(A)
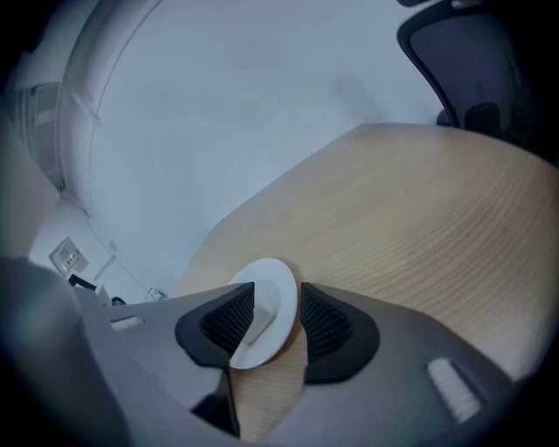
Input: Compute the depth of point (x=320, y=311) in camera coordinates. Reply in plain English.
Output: I'd say 2.6 inches.
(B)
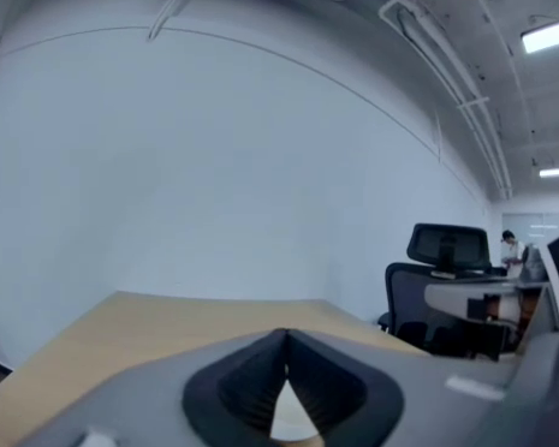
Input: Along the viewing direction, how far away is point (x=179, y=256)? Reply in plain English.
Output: Estimated at 22.7 inches.
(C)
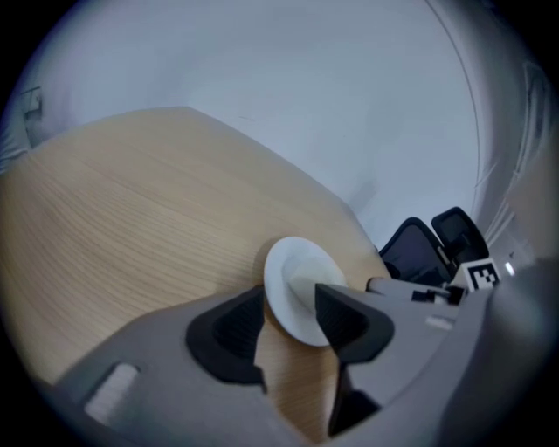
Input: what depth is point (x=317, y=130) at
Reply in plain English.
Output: 16.3 inches or so.
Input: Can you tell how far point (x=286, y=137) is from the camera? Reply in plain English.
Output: It's about 16.7 inches away.
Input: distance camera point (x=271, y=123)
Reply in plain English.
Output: Approximately 15.3 inches.
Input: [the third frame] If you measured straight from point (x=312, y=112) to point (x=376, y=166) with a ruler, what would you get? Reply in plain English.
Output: That's roughly 14.9 inches.
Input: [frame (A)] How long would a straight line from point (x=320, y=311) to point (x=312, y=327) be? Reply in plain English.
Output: Roughly 0.8 inches in a straight line.
